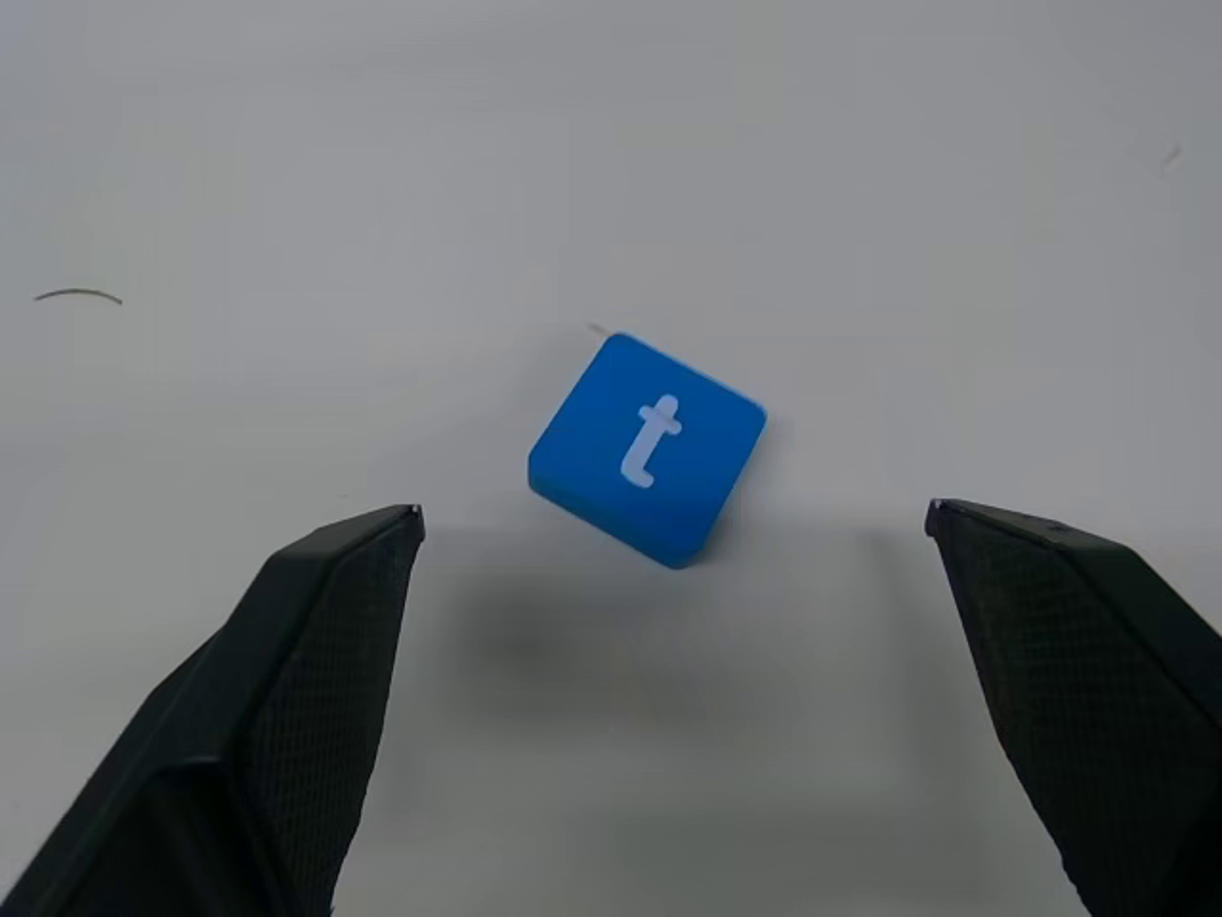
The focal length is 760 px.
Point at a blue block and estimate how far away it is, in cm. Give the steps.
Location: (642, 453)
Endpoints: (564, 403), (728, 494)
Size in the image = sqrt((728 - 564)**2 + (494 - 403)**2) = 188 px
Actual size ~ 2.9 cm
Depth = focal length * actual size / size in the image = 760 * 2.9 / 188 = 11.7 cm
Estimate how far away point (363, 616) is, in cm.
8.0
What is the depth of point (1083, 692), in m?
0.070
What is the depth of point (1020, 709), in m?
0.081
